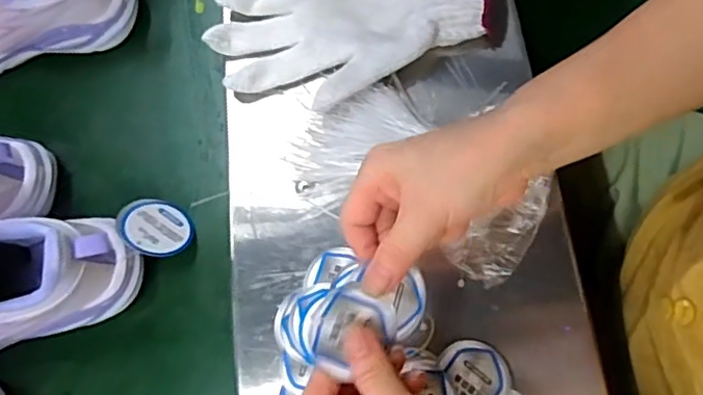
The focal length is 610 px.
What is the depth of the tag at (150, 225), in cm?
45.0
